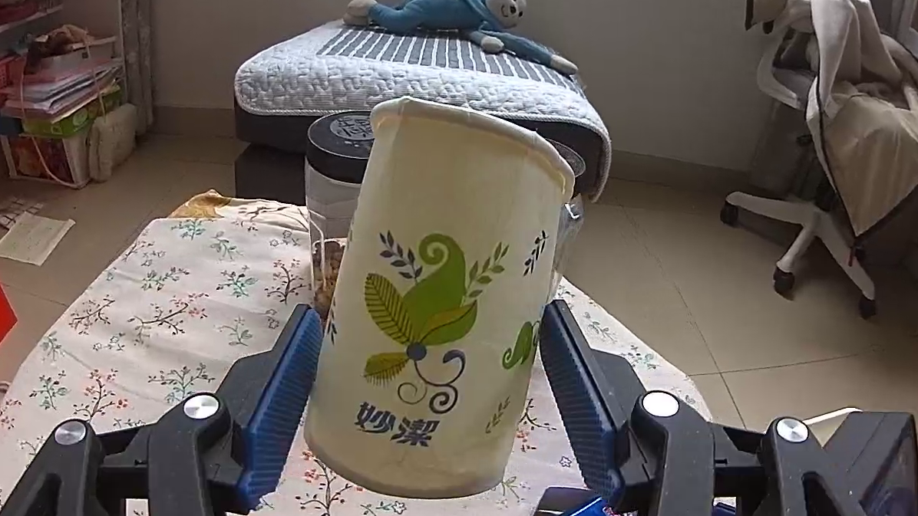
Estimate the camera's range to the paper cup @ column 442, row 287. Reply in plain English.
From where the picture was taken, the paper cup @ column 442, row 287 is about 0.086 m away.
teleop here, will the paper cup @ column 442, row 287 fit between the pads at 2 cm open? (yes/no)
no
